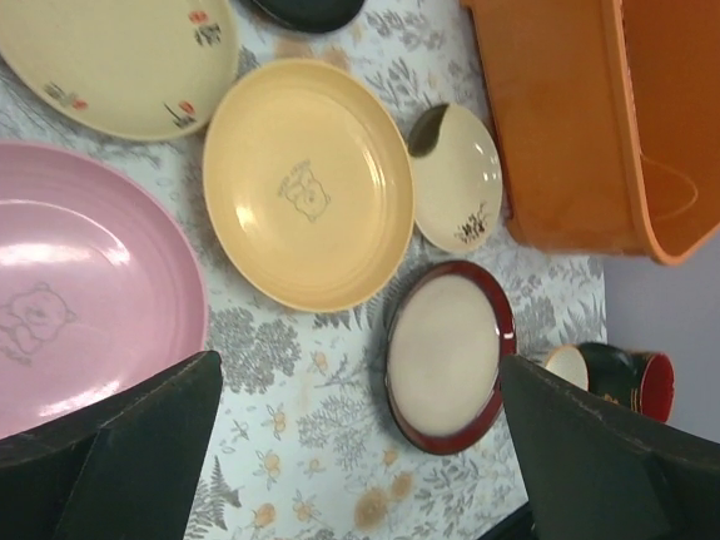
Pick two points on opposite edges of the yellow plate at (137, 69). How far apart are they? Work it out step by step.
Actual size ≈ 13.7 cm
Edge pixels: (14, 70), (236, 70)
Size in pixels = 236 − 14 = 222 px
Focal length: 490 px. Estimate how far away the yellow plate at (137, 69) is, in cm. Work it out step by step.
Depth = focal length × actual size ÷ size in pixels = 490 × 13.7 ÷ 222 = 30.2 cm
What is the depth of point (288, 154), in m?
0.399
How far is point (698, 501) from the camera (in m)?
0.062
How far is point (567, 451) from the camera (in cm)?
10.2
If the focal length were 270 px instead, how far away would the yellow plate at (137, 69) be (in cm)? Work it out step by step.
Depth = focal length × actual size ÷ size in pixels = 270 × 13.7 ÷ 222 = 16.7 cm
